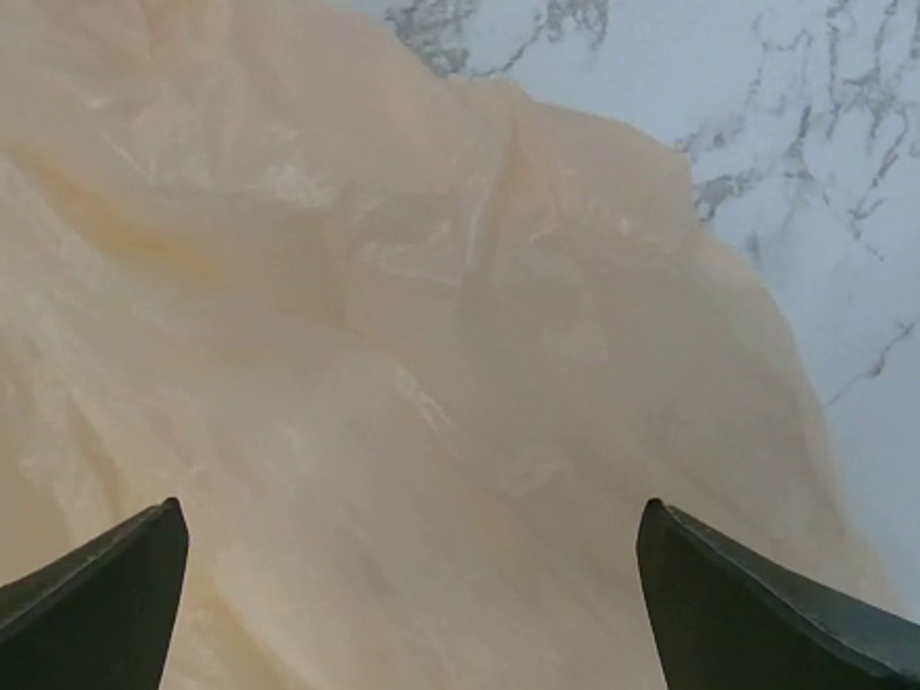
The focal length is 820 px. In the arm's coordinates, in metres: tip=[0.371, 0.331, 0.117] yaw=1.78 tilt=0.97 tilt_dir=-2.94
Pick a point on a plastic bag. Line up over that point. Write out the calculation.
Plastic bag: pixel (126, 226)
Spot straight below the gripper: (406, 519)
Error right in the picture ≈ -0.083 m
Error up in the picture ≈ 0.088 m
Picture right, in the arm's axes = (cos(yaw), sin(yaw)) = (cos(1.78), sin(1.78)) = (-0.208, 0.978)
Picture up, in the arm's axes = (-sin(yaw), cos(yaw)) = (-0.978, -0.208)
Move = error right · picture right + error up · picture up = -0.083 · (-0.208, 0.978) + 0.088 · (-0.978, -0.208) = (-0.069, -0.099) m
New position = tip + move = (0.371, 0.331) + (-0.069, -0.099) = (0.302, 0.232) m
Length of the move = √((-0.069)² + (-0.099)²) = 0.121 m
Lined up before moving (within 0.02 m)? 0.121 ≥ 0.02, so no
